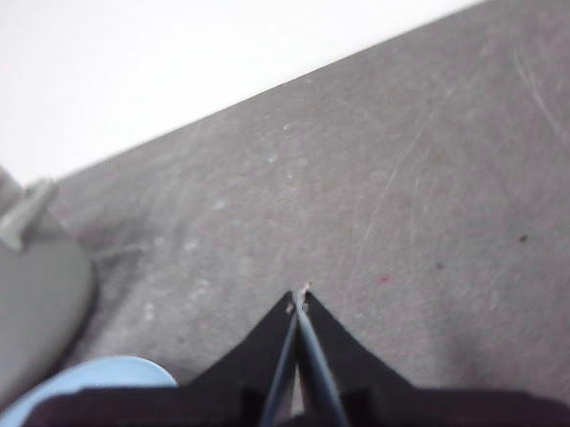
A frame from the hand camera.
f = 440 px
Question: What's the depth of the spot at (x=421, y=186) in this frame?
Answer: I'd estimate 351 mm.

Question: farther from camera: the spot at (x=96, y=275) or the spot at (x=107, y=315)?
Answer: The spot at (x=96, y=275) is further away.

Question: Which is closer to the camera if you compare the spot at (x=212, y=113) and the spot at (x=470, y=250)?
Answer: Looks like the spot at (x=470, y=250).

Question: Say how far the spot at (x=96, y=275) is from the spot at (x=421, y=186).
Answer: Roughly 343 mm.

Question: I need the actual distance from the spot at (x=107, y=315) to the spot at (x=470, y=250), not the on-screen one.
Answer: Estimated: 311 mm.

